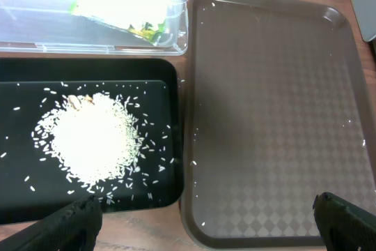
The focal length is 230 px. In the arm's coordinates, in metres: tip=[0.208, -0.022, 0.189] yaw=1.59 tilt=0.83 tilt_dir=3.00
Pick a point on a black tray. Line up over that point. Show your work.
Black tray: pixel (10, 90)
Spot straight below the gripper: (176, 209)
Offset right in the picture: about -0.223 m
Offset up in the picture: about 0.139 m
Picture right, in the arm's axes = (cos(yaw), sin(yaw)) = (cos(1.59), sin(1.59)) = (-0.019, 1.000)
Picture up, in the arm's axes = (-sin(yaw), cos(yaw)) = (-1.000, -0.019)
Move = offset right * picture right + offset up * picture up = -0.223 * (-0.019, 1.000) + 0.139 * (-1.000, -0.019) = (-0.135, -0.226) m
Goal = tip + move = (0.208, -0.022) + (-0.135, -0.226) = (0.073, -0.248) m
Length of the move = sqrt((-0.135)^2 + (-0.226)^2) = 0.263 m
Already lined up (within 0.02 m)? 0.263 >= 0.02, so no
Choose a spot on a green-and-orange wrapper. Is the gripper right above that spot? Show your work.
Green-and-orange wrapper: pixel (145, 20)
Spot straight below the gripper: (176, 209)
Offset right in the picture: about -0.061 m
Offset up in the picture: about 0.250 m
Picture right, in the arm's axes = (cos(yaw), sin(yaw)) = (cos(1.59), sin(1.59)) = (-0.019, 1.000)
Picture up, in the arm's axes = (-sin(yaw), cos(yaw)) = (-1.000, -0.019)
Move = offset right * picture right + offset up * picture up = -0.061 * (-0.019, 1.000) + 0.250 * (-1.000, -0.019) = (-0.249, -0.066) m
Goal = tip + move = (0.208, -0.022) + (-0.249, -0.066) = (-0.041, -0.088) m
Length of the move = sqrt((-0.249)^2 + (-0.066)^2) = 0.258 m
Lined up (within 0.02 m)? 0.258 >= 0.02, so no
